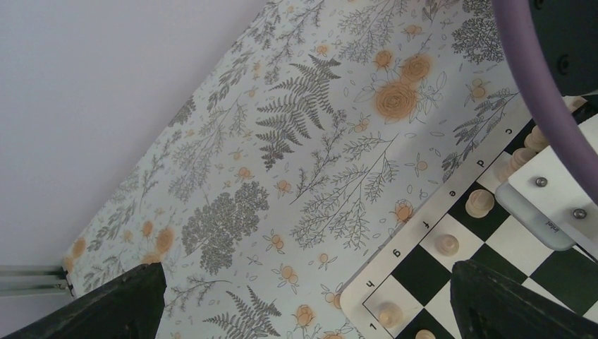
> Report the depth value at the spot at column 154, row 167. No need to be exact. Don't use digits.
four hundred forty-five millimetres
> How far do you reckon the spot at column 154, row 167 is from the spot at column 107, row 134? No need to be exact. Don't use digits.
seventy-five millimetres
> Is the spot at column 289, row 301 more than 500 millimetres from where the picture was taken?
no
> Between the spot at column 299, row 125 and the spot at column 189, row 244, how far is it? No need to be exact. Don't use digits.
two hundred millimetres
